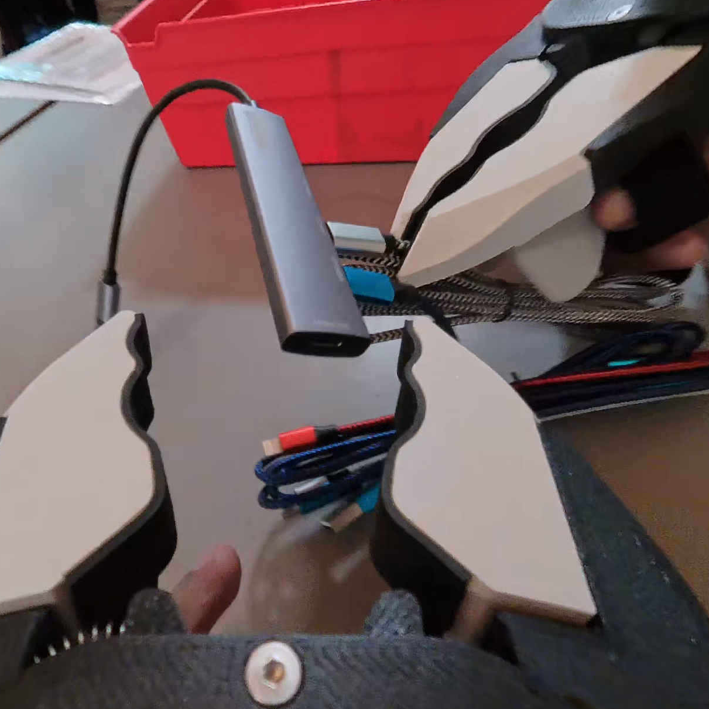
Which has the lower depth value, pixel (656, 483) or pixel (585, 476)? pixel (585, 476)
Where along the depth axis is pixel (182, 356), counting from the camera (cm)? 24.2
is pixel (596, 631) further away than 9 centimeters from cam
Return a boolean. False
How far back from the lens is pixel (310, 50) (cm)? 28.4
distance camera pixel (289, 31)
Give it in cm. 27.6
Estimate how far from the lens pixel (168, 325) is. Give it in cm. 25.7
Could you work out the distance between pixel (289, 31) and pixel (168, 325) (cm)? 18.9
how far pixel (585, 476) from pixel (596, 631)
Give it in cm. 2.7
